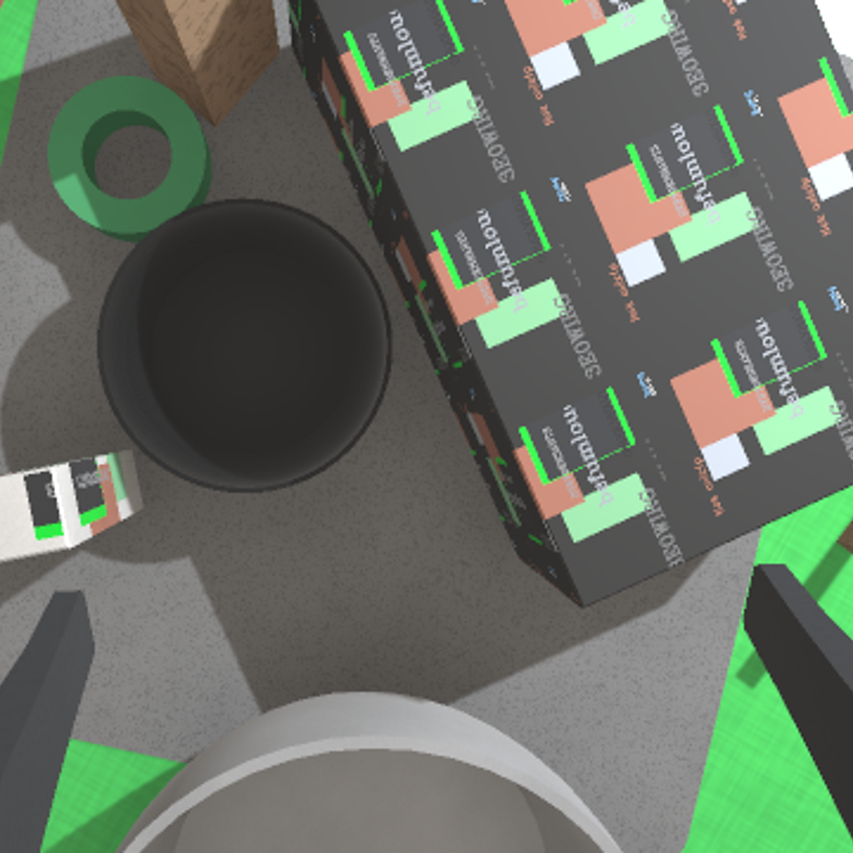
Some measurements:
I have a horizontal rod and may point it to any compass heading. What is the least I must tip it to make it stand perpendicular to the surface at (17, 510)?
approximately 90°

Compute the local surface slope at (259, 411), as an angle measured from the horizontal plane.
approximately 0°

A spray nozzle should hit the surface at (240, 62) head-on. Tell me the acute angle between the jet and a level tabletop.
approximately 0°

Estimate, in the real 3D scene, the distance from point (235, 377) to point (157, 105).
approximately 101 millimetres

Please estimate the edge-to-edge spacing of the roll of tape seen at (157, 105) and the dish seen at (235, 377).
approximately 9 millimetres

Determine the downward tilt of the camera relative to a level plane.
approximately 84°

